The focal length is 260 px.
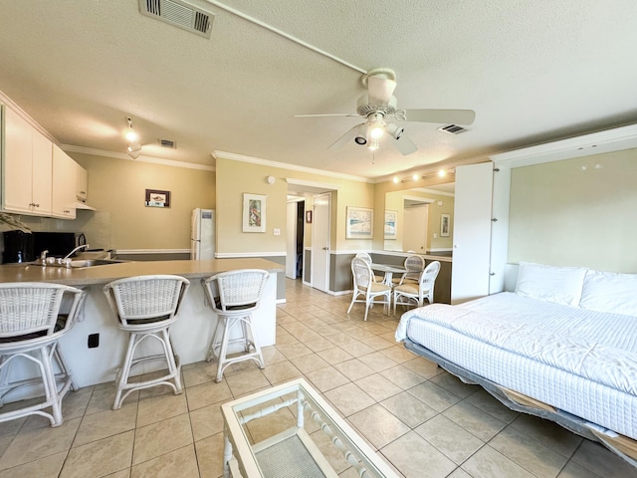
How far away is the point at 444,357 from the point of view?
199 centimetres

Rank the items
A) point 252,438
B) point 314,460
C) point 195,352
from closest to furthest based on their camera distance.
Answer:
point 314,460 → point 252,438 → point 195,352

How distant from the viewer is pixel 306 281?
632 centimetres

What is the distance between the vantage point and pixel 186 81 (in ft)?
6.59

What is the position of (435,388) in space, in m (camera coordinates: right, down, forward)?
(0.97, 1.25, 2.13)

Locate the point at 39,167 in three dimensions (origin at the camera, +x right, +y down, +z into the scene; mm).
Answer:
(-2652, -676, 2428)

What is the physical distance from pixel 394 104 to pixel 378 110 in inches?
5.6

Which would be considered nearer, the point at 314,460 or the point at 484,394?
the point at 314,460

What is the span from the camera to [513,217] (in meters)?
3.41

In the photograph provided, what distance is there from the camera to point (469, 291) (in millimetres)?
3328

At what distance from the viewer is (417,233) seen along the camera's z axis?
5.20 meters

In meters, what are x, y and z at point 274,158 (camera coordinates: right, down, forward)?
(-0.72, -1.31, 4.17)

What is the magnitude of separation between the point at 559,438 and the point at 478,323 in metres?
0.78

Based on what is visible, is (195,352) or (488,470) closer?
(488,470)

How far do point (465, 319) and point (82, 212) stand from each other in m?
5.17

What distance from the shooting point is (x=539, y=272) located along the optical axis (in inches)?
116

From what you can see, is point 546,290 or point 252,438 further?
point 546,290

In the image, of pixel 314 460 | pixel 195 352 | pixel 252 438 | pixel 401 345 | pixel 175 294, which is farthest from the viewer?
pixel 401 345

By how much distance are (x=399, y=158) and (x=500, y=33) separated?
2.54m

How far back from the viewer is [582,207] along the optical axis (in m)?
2.91

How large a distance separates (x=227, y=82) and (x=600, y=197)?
3952 millimetres

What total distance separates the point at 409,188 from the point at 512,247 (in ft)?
6.60

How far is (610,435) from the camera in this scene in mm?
1264
